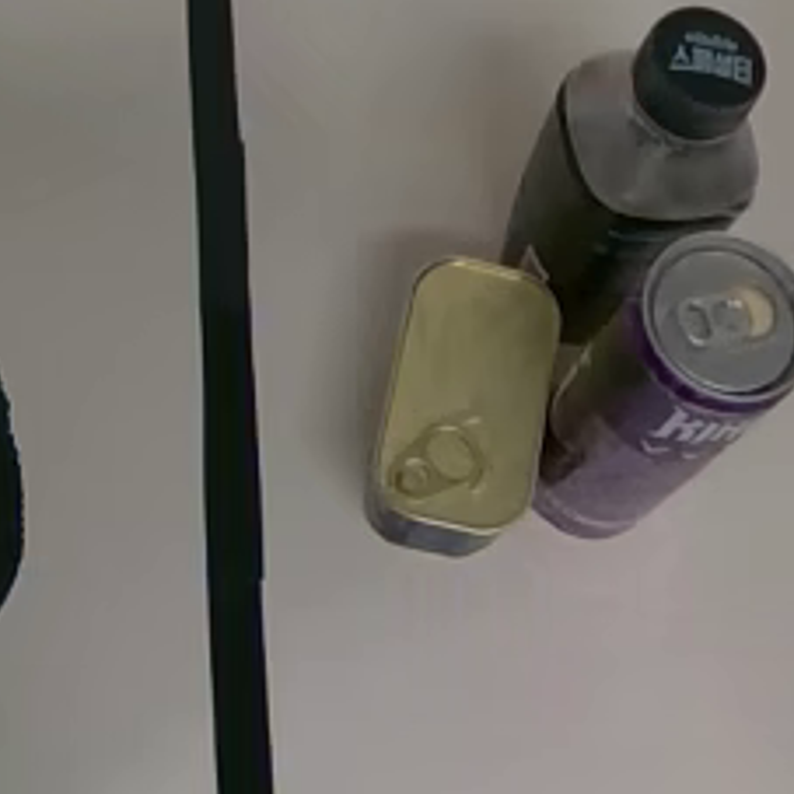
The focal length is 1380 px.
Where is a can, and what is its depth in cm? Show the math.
Pixel: (708, 348)
Endpoints: (595, 335), (729, 442)
Size in the image = sqrt((729 - 595)**2 + (442 - 335)**2) = 171 px
True size ~ 5.3 cm
Depth = focal length * true size / size in the image = 1380 * 5.3 / 171 = 42.8 cm
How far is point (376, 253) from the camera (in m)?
0.552
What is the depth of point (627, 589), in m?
0.522
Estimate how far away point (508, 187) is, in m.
0.582
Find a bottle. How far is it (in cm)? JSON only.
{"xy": [645, 159], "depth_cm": 44.6}
